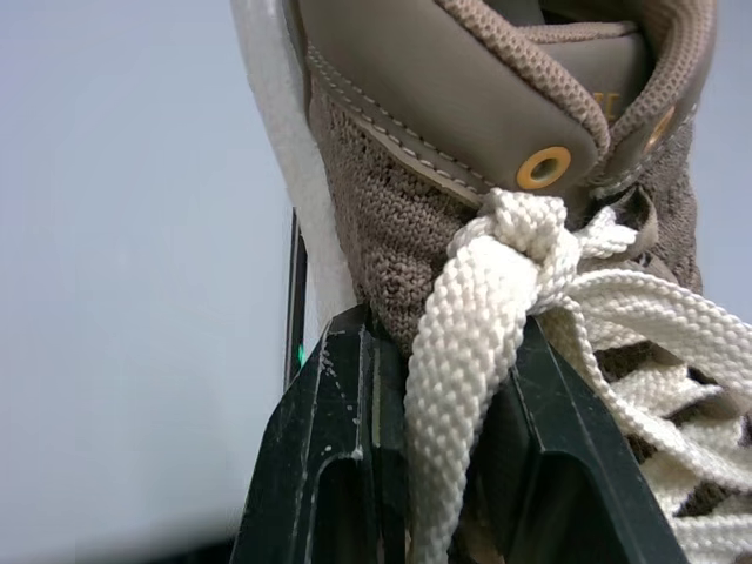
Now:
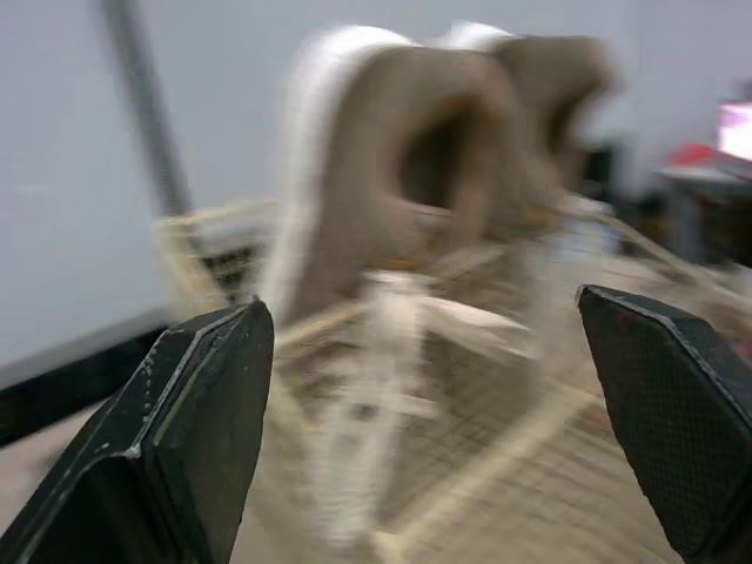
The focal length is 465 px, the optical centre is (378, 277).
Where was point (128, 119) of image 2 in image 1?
[285, 315]
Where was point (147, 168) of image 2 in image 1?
[286, 363]
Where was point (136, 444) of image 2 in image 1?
on the gripper
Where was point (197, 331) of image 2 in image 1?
on the gripper
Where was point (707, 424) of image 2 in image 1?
on the gripper
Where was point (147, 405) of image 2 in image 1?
on the gripper
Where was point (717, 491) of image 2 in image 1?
on the gripper
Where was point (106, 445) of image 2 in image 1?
on the gripper
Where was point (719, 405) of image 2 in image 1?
on the gripper
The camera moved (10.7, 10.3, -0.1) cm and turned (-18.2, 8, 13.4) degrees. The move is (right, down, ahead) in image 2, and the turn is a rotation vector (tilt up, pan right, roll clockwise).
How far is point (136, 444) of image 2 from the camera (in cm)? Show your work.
Same point in image 1: it moves with the camera, so can't triangulate
Depth by eye: about 5.5 cm
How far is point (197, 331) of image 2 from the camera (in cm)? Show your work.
Same point in image 1: it moves with the camera, so can't triangulate
Depth by eye: about 7.5 cm
